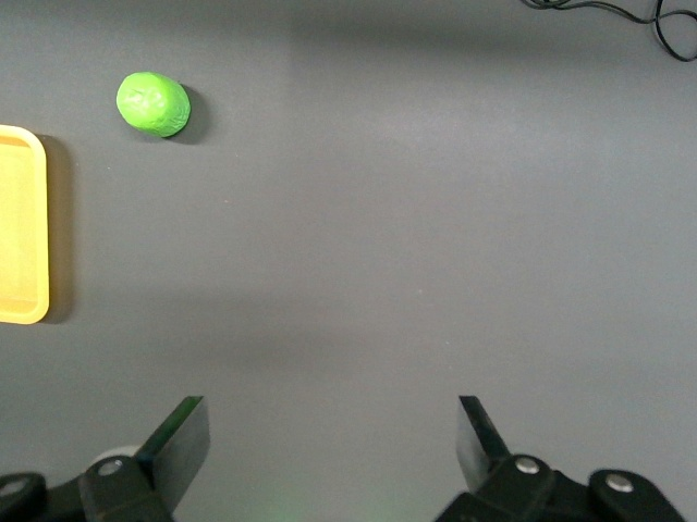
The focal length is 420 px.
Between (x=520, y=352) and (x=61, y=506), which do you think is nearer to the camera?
(x=61, y=506)

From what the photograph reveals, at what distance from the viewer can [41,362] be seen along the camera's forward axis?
2.026 ft

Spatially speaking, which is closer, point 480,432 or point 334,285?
point 480,432

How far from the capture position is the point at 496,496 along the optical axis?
9.1 centimetres

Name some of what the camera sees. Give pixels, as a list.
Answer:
- cable (638,19)

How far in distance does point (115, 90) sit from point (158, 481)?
57.4cm

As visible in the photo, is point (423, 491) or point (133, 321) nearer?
point (133, 321)

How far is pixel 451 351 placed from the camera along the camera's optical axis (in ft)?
1.978

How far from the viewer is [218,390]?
62.1 cm

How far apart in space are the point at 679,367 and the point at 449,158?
0.451 meters

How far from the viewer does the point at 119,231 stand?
1.898 feet

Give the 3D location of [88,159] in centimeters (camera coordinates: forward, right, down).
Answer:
(56.1, -35.3, -13.9)

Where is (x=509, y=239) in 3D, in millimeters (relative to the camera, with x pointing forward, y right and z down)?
(571, 214, -31)

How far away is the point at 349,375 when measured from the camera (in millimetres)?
613

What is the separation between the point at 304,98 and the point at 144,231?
0.929 ft

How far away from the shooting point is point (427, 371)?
0.609 meters

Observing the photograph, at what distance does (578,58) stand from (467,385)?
0.461m

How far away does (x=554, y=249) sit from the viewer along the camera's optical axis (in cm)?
57.2
